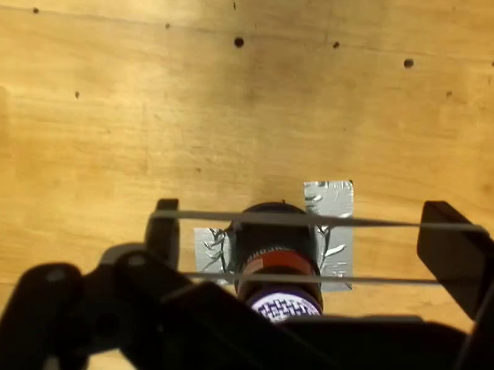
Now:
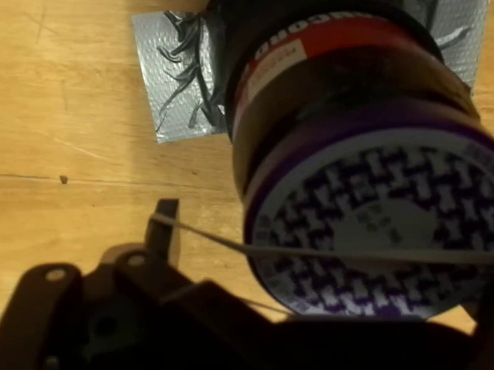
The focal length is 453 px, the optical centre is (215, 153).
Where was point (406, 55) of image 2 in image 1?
[295, 270]
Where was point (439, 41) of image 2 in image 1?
[331, 251]
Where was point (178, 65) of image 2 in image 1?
[213, 251]
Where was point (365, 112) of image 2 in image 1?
[277, 289]
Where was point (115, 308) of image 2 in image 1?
on the gripper
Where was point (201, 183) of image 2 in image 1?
hidden
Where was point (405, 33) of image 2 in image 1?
[300, 258]
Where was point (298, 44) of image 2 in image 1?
[261, 260]
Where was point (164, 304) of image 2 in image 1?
on the gripper
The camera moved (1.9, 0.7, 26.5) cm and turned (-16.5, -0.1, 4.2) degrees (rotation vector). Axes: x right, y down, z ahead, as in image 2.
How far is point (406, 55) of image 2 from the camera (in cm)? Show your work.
Same point in image 1: (295, 270)
Lens distortion: small
With the camera's turn undone = (295, 270) rotated by (16.5, 0.1, -4.2) degrees = (297, 131)
Shift in x = 297 - 406 = -109 px
Pixels from centre = 297 - 215 = 82 px
Depth = (focal length * move right - pixels from centre * move ahead) / shift = (453 * 1.9 - 82 * 26.5) / (-109) = (860.7 - 2173) / (-109) = -1312.3 / (-109) = 12.0 cm
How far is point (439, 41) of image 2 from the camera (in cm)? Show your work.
Same point in image 1: (331, 251)
Lens distortion: small
With the camera's turn undone = (331, 251) rotated by (16.5, 0.1, -4.2) degrees = (332, 111)
Shift in x = 332 - 439 = -107 px
Pixels from centre = 332 - 215 = 117 px
Depth = (focal length * move right - pixels from centre * move ahead) / shift = (453 * 1.9 - 117 * 26.5) / (-107) = (860.7 - 3100.5) / (-107) = -2239.8 / (-107) = 20.9 cm
